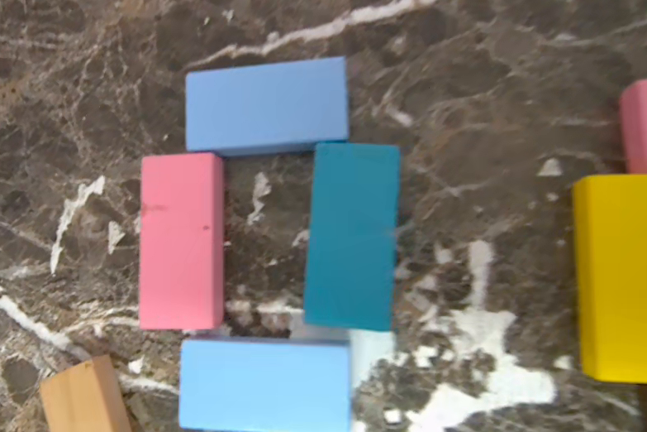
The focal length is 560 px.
Prompt: Say the depth of the tan wooden block at (87, 415). [cm]
Response: ~20.5 cm

Prompt: Edge to edge, how wide is the teal matte brick at (351, 260)? [cm]
Response: ~2.9 cm

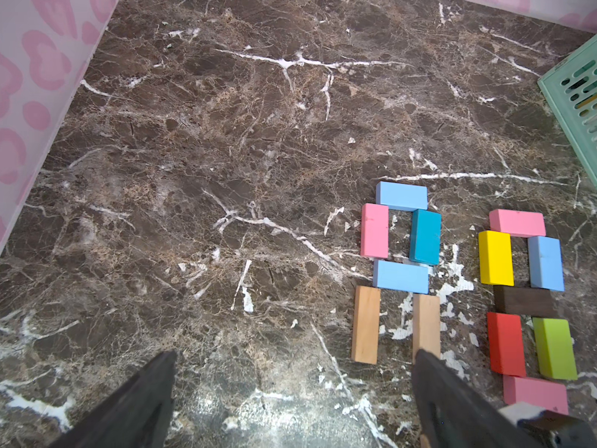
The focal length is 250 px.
Prompt: Say the depth of the pink brick at (374, 213). [cm]
Response: ~30.4 cm

Prompt: Edge to edge, how wide is the teal block at (427, 220)? [cm]
Response: ~3.5 cm

